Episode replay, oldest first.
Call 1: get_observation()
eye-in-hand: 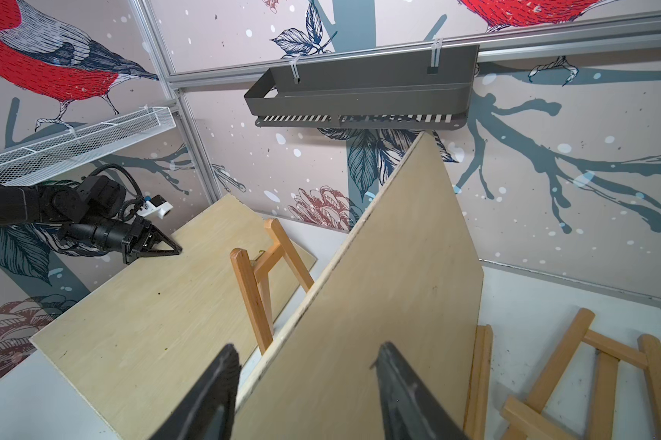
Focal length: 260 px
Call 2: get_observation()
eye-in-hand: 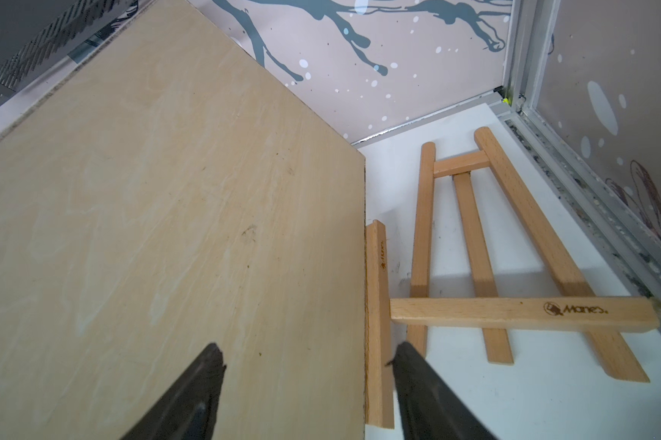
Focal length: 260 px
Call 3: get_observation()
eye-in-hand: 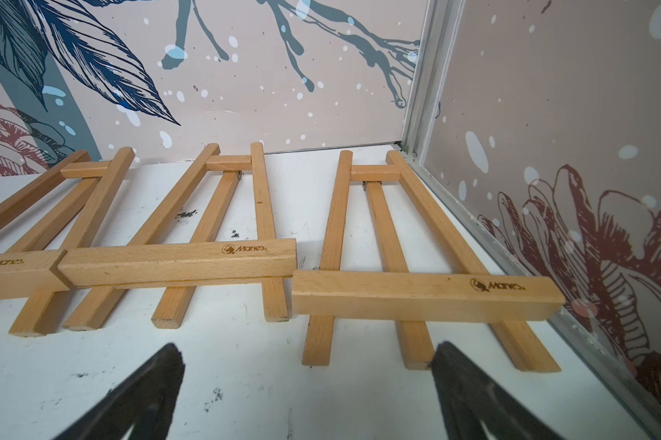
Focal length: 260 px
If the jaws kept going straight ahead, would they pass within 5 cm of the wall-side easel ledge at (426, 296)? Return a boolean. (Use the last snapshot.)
False
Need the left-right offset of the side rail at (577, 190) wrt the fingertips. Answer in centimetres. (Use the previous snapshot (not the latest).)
Right 33.4 cm
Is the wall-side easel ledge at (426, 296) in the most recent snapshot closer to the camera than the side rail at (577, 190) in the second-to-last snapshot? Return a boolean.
True
